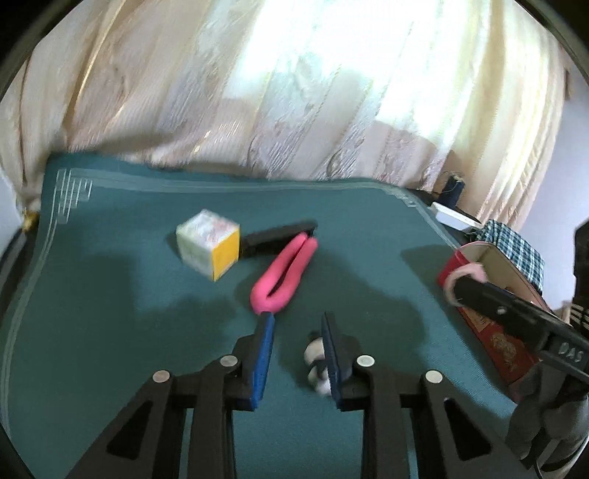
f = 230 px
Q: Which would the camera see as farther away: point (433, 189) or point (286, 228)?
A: Point (433, 189).
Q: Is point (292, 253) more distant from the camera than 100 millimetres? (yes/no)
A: Yes.
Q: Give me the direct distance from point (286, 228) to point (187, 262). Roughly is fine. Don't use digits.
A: One hundred twenty-four millimetres.
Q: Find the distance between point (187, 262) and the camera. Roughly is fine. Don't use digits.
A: Two hundred twenty-seven millimetres.
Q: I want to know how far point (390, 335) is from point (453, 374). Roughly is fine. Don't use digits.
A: Ninety-four millimetres.
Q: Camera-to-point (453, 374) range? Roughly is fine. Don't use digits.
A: One hundred eighty millimetres.
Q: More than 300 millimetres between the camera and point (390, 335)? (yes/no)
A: No.
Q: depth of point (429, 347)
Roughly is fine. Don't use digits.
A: Two hundred six millimetres.
